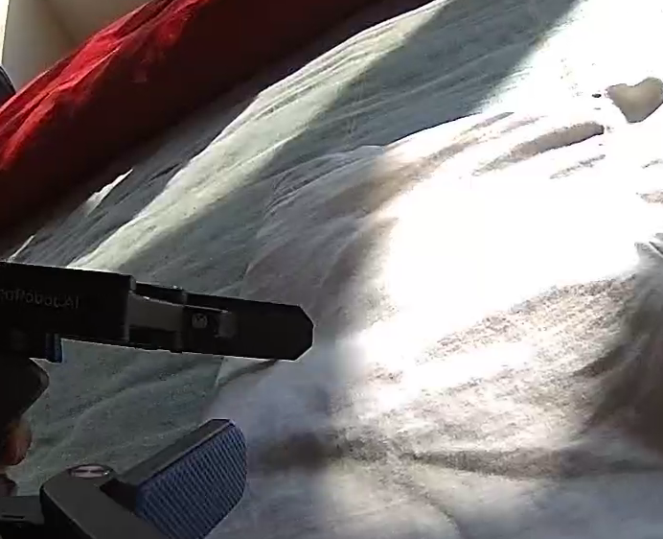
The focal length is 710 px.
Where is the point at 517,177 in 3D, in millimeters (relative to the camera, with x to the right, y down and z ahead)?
(85, -42, 318)

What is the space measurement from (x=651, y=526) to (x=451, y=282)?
0.461ft

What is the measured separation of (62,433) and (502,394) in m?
0.30

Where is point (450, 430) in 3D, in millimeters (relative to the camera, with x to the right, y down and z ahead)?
(40, 55, 238)

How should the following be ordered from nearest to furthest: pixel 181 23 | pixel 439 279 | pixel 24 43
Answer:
pixel 439 279 < pixel 181 23 < pixel 24 43

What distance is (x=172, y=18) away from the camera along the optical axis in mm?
910

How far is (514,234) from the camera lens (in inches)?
11.59

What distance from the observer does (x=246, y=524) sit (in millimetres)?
262

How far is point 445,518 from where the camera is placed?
0.22 metres

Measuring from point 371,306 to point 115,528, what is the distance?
232 millimetres

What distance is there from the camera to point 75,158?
0.97 m

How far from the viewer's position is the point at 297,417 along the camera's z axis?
0.28 m

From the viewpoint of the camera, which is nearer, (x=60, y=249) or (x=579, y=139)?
(x=579, y=139)

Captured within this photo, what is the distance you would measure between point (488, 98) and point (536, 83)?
1.30 inches

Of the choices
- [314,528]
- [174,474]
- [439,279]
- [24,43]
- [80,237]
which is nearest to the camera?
[174,474]

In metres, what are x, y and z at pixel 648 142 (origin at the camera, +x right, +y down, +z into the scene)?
(0.129, -0.053, 0.272)

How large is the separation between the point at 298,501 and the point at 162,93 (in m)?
0.74

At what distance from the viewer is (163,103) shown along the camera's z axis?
2.958 feet

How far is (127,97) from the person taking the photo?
3.009 ft

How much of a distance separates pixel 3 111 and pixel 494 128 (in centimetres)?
122.9

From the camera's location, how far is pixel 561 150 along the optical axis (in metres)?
0.31

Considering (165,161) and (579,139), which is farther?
(165,161)

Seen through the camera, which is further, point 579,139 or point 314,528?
point 579,139
